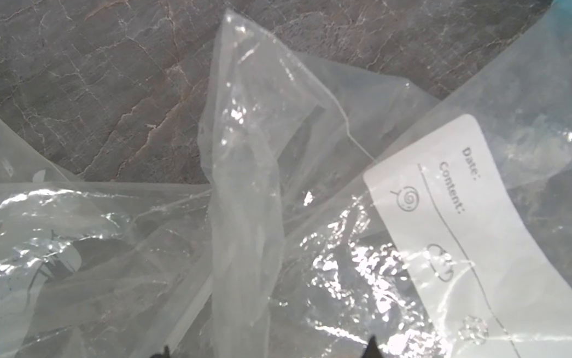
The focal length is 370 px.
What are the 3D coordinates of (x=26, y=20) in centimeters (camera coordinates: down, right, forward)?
(-10.7, -18.8, 24.8)

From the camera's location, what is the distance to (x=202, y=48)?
24.1cm

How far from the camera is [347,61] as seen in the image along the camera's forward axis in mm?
236

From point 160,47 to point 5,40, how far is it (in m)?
0.116

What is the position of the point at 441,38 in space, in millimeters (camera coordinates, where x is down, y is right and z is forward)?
(-84, 98, 237)

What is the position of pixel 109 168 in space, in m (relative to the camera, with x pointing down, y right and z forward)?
(-0.007, -0.115, 0.231)

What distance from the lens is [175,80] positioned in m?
0.238

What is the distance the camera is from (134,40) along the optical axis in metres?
0.243

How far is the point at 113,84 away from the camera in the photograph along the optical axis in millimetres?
240

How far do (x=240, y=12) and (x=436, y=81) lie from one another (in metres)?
0.134

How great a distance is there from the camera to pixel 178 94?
23.7 centimetres

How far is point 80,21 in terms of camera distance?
247 millimetres

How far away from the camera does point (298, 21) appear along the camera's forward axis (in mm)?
241

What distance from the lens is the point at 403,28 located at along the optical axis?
0.238 meters
